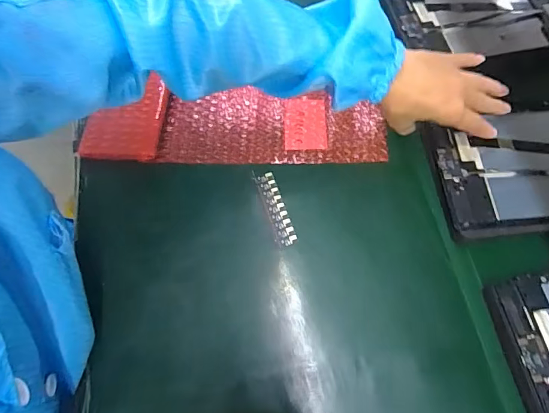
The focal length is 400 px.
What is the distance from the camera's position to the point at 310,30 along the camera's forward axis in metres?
0.340

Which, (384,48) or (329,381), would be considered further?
(329,381)

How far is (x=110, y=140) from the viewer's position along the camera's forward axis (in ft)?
1.522

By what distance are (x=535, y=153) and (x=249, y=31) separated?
343 mm

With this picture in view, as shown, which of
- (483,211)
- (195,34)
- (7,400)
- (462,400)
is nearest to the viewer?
(7,400)

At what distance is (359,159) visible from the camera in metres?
0.459

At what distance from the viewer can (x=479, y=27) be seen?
0.512m

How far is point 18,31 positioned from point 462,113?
1.202 feet

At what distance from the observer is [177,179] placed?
46.7 centimetres

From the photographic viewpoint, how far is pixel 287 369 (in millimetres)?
384

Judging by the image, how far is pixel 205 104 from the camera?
49.3 cm

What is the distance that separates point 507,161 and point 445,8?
223 mm

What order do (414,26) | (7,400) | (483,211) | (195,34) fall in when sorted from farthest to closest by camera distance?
(414,26) > (483,211) > (195,34) > (7,400)

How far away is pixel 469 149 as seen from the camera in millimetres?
444

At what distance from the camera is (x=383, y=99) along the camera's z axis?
0.383 m

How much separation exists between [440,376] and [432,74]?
29.0 cm

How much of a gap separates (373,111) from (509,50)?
0.196 m

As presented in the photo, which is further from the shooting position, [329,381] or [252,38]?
[329,381]

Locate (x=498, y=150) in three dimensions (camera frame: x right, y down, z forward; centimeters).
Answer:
(25.1, -6.3, 44.7)

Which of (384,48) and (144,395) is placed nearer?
(384,48)

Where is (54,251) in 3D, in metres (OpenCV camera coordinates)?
(-0.162, 0.033, 0.294)

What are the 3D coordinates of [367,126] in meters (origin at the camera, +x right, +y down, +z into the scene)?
(0.109, -0.094, 0.471)

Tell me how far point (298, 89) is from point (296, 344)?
0.247 metres
